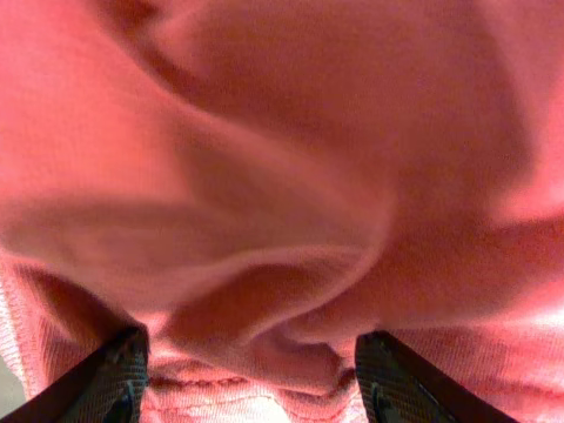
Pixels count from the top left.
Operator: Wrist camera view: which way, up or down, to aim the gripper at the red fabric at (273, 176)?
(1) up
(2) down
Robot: (1)
